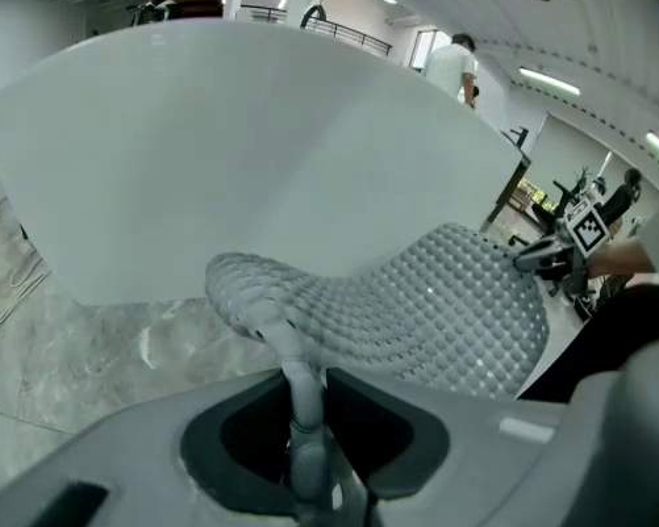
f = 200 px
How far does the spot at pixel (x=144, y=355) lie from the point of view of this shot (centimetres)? About 31.8 cm
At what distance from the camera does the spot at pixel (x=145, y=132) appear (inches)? About 7.5 in
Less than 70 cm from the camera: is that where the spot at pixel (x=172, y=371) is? Yep
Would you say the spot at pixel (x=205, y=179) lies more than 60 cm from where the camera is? Nope
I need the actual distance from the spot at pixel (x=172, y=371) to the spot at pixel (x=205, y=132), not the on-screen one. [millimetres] About 476 mm
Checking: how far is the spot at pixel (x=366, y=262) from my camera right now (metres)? About 0.620 m
